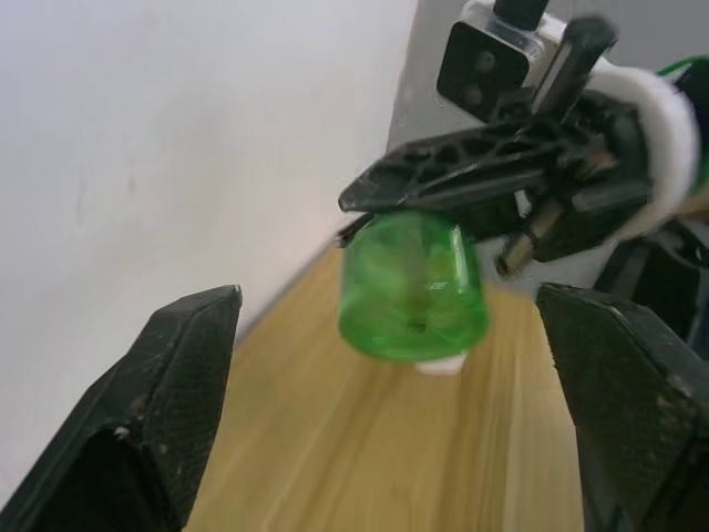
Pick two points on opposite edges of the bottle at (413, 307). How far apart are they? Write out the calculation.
True size: about 4.5 cm
Endpoints: (413, 211), (413, 362)
Size in the image = 362 - 211 = 151 px
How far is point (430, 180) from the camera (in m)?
0.127
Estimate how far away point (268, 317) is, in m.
0.419
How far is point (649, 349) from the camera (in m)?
0.067
